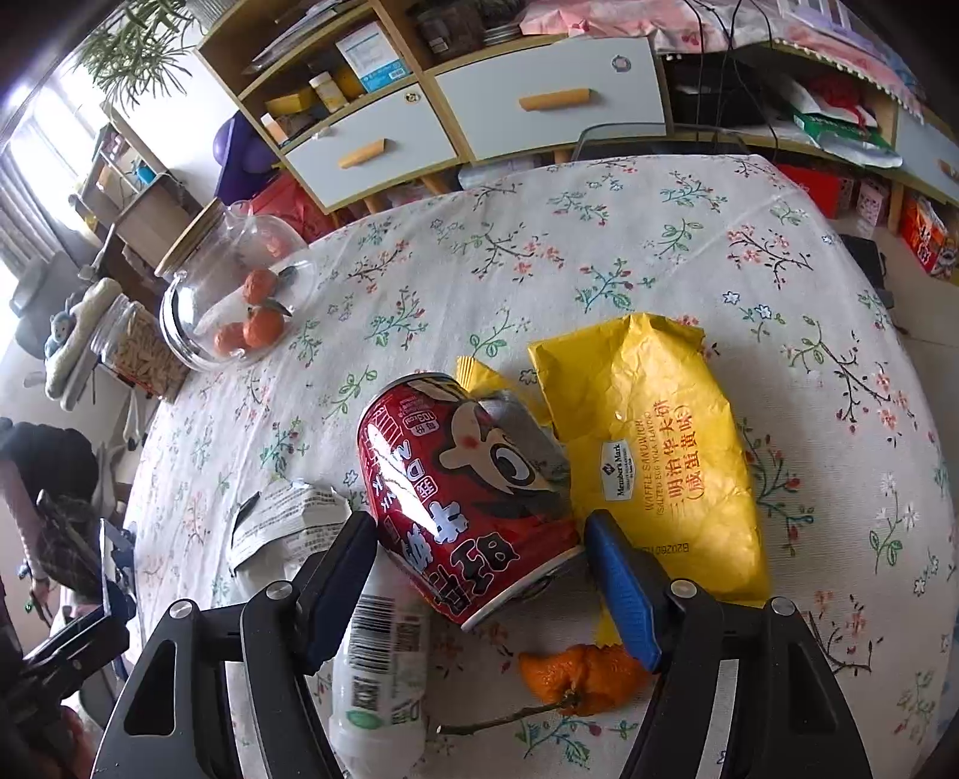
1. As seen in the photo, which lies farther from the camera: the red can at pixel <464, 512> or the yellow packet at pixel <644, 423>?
The yellow packet lies farther out.
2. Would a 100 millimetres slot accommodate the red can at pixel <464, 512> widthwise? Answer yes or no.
yes
